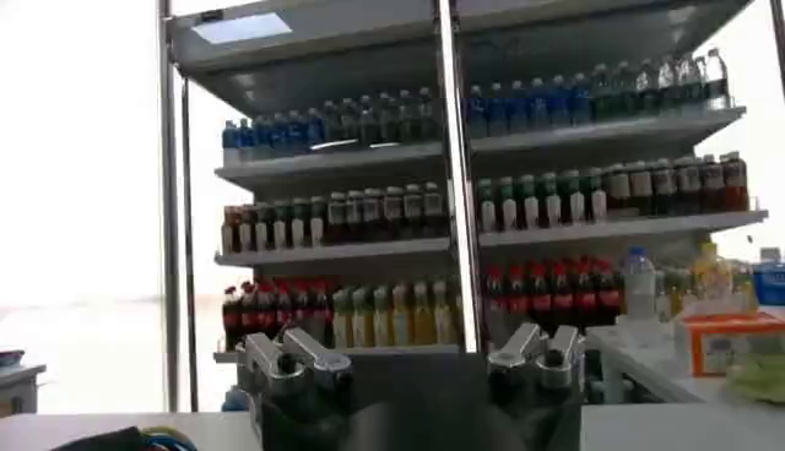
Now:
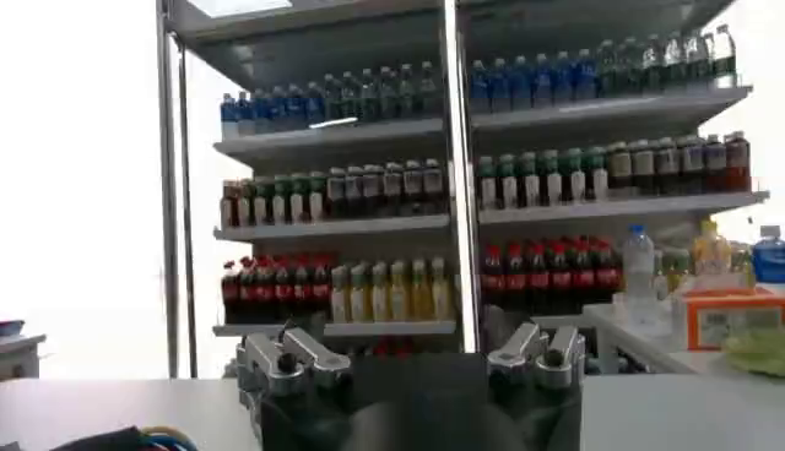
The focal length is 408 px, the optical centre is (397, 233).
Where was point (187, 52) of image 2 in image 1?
[189, 81]
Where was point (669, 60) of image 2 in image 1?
[662, 83]
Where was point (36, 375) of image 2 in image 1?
[34, 408]
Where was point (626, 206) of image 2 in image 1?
[625, 227]
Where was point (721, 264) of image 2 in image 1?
[723, 286]
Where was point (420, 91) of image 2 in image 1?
[418, 116]
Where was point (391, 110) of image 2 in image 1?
[391, 135]
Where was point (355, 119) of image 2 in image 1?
[355, 144]
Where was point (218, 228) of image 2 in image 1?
[220, 253]
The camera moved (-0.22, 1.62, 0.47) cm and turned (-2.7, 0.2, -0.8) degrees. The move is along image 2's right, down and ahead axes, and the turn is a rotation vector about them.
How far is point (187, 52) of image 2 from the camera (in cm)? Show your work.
Match in image 1: (189, 81)
Lens distortion: small
Without the rotation = (189, 81) rotated by (2.7, -0.2, 0.8) degrees = (186, 55)
Parallax in y = 55 − 52 = 3 px, too small to triangulate
Depth by eye ≈ 148.9 cm
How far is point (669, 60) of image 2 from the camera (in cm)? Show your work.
Match in image 1: (662, 83)
Lens distortion: small
Without the rotation = (662, 83) rotated by (2.7, -0.2, 0.8) degrees = (667, 65)
Parallax in y = 65 − 60 = 5 px, too small to triangulate
Depth by eye ≈ 134.5 cm
